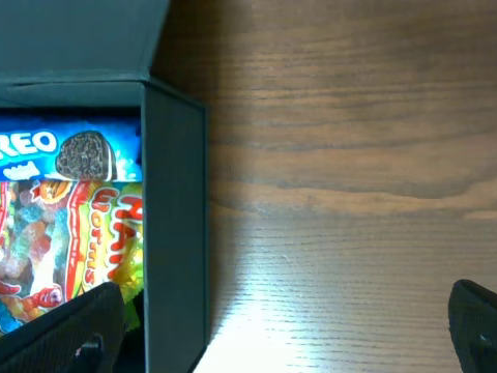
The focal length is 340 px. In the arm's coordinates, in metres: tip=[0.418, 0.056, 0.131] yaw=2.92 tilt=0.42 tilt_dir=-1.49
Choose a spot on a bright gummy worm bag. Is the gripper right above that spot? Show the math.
Bright gummy worm bag: pixel (49, 233)
Spot straight below the gripper: (309, 229)
Offset right in the image ≈ -0.181 m
Offset up in the image ≈ -0.004 m
Image right, in the arm's axes = (cos(yaw), sin(yaw)) = (cos(2.92), sin(2.92)) = (-0.976, 0.220)
Image up, in the arm's axes = (-sin(yaw), cos(yaw)) = (-0.220, -0.976)
Move = offset right × image right + offset up × image up = -0.181 × (-0.976, 0.220) + (-0.004) × (-0.220, -0.976) = (0.178, -0.036) m
Goal = tip + move = (0.418, 0.056) + (0.178, -0.036) = (0.596, 0.020) m
Distance to move = √(0.178² + (-0.036)²) = 0.182 m
Lined up (within 0.02 m)? 0.182 ≥ 0.02, so no
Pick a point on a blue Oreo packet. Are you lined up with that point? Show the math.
Blue Oreo packet: pixel (13, 145)
Spot straight below the gripper: (309, 229)
Offset right in the image ≈ -0.188 m
Offset up in the image ≈ 0.056 m
Image right, in the arm's axes = (cos(yaw), sin(yaw)) = (cos(2.92), sin(2.92)) = (-0.976, 0.220)
Image up, in the arm's axes = (-sin(yaw), cos(yaw)) = (-0.220, -0.976)
Move = offset right × image right + offset up × image up = -0.188 × (-0.976, 0.220) + 0.056 × (-0.220, -0.976) = (0.171, -0.096) m
Goal = tip + move = (0.418, 0.056) + (0.171, -0.096) = (0.589, -0.040) m
Distance to move = √(0.171² + (-0.096)²) = 0.196 m
Lined up (within 0.02 m)? 0.196 ≥ 0.02, so no
